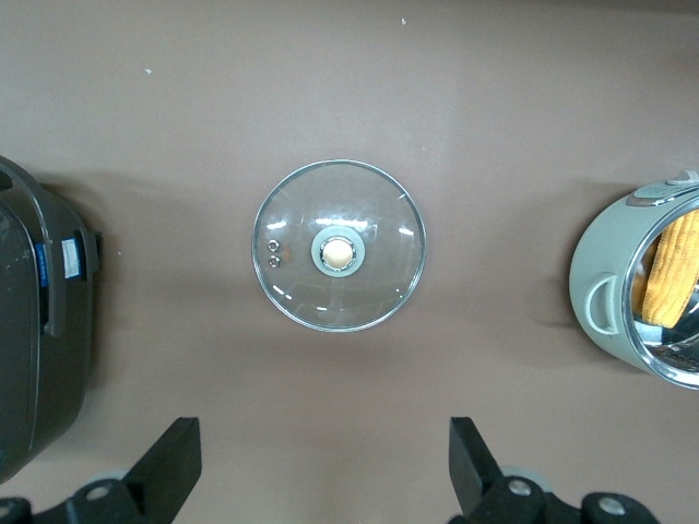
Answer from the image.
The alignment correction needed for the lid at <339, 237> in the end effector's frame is 0.9 centimetres to the left and 6.6 centimetres up.
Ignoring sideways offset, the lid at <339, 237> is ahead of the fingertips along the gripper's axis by 40.0 centimetres.
